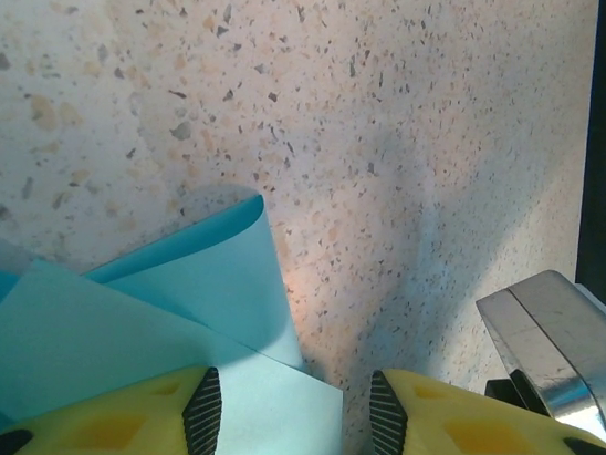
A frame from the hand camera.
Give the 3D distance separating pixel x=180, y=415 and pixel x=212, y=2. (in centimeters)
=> 7.9
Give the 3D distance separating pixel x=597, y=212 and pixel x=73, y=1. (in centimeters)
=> 57.6
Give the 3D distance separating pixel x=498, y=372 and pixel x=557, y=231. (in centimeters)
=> 16.3
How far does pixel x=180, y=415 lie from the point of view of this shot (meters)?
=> 0.068
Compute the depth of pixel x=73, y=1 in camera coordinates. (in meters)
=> 0.068
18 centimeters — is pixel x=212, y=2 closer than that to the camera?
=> Yes.
